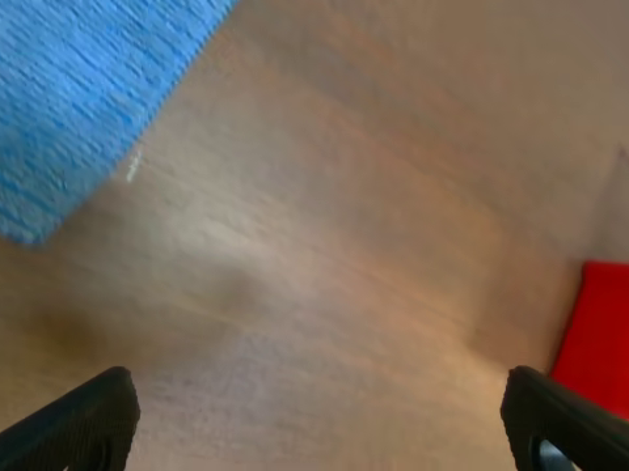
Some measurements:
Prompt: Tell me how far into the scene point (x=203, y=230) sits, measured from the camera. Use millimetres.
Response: 154 millimetres

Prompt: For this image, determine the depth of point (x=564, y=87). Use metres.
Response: 0.249 metres

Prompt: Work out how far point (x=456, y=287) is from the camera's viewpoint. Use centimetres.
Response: 21.5 centimetres

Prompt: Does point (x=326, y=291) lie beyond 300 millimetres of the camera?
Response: no

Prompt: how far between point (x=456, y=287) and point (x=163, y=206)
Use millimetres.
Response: 147 millimetres

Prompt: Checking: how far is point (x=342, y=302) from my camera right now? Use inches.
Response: 7.2 inches

